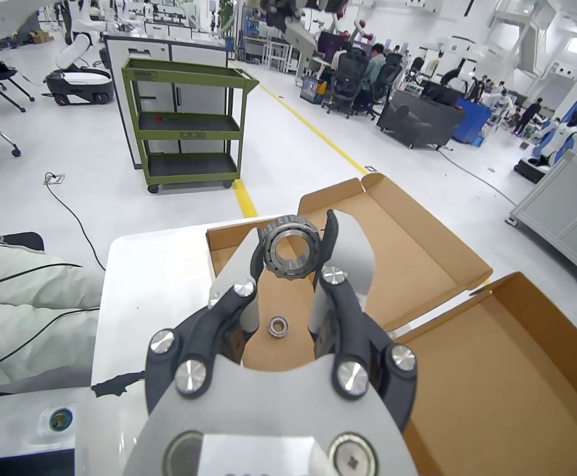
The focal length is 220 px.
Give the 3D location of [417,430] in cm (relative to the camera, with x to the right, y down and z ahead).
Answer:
(18.5, 28.1, 26.7)

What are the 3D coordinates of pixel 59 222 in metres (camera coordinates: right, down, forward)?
(-1.296, -0.021, 1.172)

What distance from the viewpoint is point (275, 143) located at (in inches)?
84.17

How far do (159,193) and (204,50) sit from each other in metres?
0.936

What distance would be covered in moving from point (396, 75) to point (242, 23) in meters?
3.176

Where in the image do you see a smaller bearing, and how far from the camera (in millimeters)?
[279,325], 413 millimeters

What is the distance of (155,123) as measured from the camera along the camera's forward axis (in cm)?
126.8

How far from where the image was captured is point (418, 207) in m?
0.456

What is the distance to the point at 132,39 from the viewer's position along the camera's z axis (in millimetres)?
1114

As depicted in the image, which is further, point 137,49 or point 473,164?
point 473,164

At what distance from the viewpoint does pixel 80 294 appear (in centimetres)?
56.3

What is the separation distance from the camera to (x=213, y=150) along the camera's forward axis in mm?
1646

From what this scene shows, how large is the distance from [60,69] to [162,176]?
2304mm

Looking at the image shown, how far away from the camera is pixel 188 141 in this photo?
5.064 feet

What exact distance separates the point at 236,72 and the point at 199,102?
1.142 ft

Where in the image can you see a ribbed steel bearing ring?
(290, 252)

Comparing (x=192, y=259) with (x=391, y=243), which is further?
(x=192, y=259)

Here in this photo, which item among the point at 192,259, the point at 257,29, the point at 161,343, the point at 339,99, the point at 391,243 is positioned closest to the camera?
the point at 161,343

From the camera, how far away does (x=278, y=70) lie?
14.795 ft
